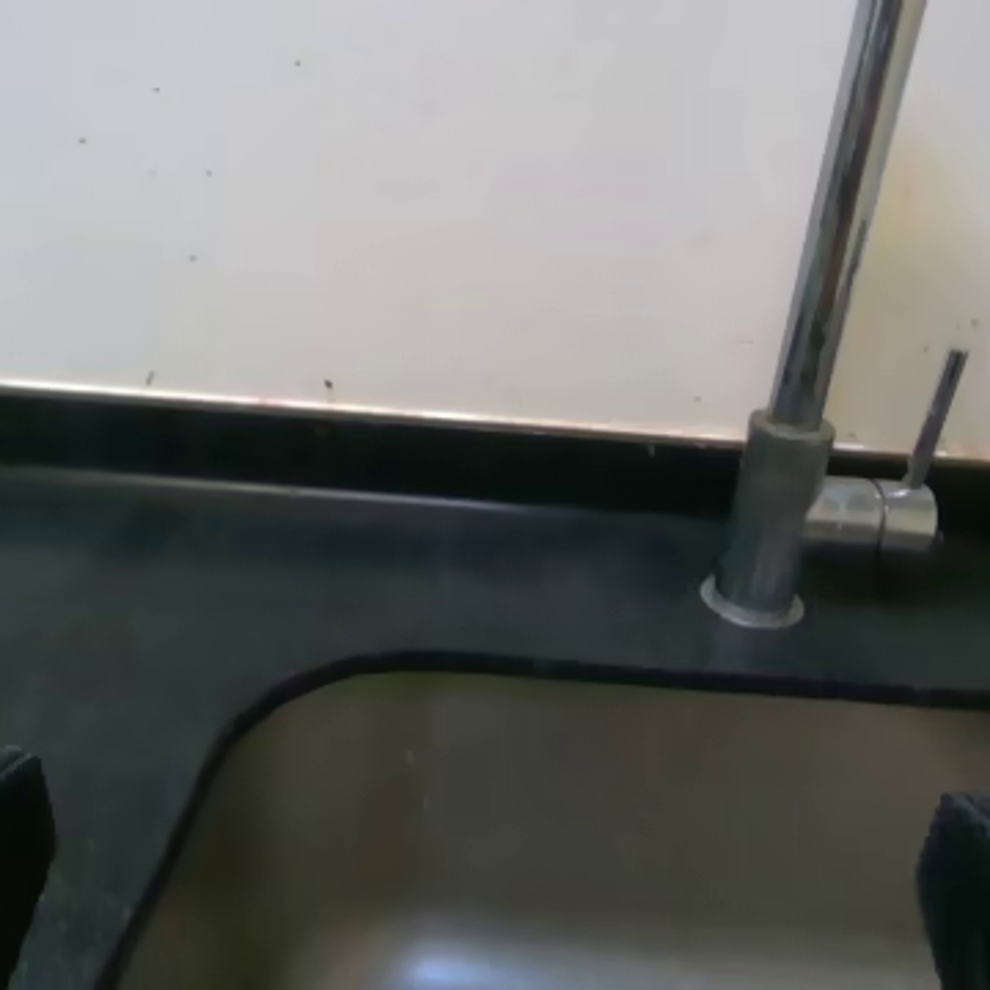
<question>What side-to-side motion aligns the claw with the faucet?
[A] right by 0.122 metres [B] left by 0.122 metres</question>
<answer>[A]</answer>
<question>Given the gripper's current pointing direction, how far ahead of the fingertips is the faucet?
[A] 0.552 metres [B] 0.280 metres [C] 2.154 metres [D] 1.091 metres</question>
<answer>[B]</answer>
